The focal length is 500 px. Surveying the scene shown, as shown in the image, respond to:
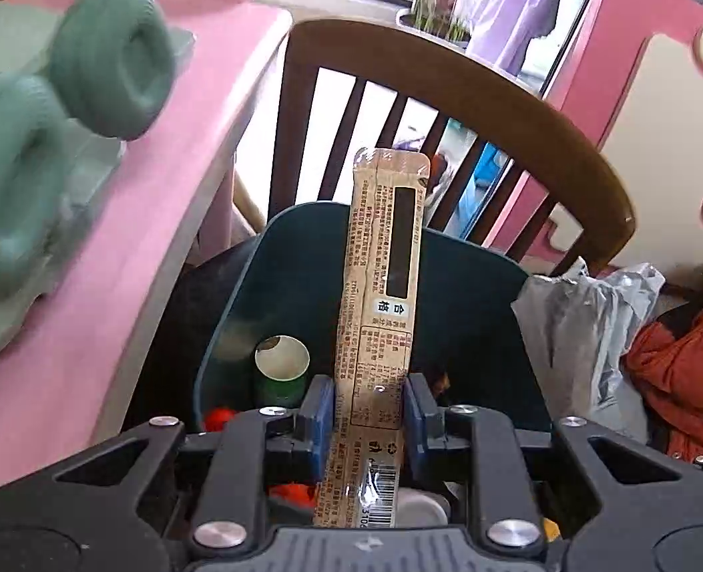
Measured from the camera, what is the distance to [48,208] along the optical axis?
17.2 centimetres

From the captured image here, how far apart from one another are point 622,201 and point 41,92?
469 millimetres

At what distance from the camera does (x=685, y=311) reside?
2.182 feet

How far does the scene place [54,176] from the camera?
171mm

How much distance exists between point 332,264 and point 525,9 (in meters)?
1.156

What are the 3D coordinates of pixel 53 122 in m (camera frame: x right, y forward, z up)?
(-0.115, 0.160, 0.061)

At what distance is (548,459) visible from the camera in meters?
0.089

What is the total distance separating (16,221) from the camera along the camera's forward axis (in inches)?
6.02

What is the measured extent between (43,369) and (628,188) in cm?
70.2

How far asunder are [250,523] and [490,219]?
556 millimetres

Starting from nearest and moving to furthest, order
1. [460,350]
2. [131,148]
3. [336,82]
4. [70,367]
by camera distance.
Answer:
[70,367]
[131,148]
[460,350]
[336,82]

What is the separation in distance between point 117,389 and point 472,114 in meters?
0.442

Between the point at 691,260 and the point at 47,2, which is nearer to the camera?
the point at 47,2

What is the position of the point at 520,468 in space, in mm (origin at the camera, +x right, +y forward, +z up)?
(28, 76, -31)

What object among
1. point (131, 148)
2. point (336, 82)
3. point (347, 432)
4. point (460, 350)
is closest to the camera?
point (347, 432)

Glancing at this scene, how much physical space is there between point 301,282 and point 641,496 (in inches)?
13.83

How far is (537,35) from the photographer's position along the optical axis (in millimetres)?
1208

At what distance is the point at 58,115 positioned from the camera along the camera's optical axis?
16.2 cm

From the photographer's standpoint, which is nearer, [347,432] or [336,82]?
[347,432]

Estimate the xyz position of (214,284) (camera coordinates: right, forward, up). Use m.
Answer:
(-0.179, 0.640, 0.001)

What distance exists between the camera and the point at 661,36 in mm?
472

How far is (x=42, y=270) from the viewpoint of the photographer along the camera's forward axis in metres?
0.229

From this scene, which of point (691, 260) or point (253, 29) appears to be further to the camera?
point (691, 260)
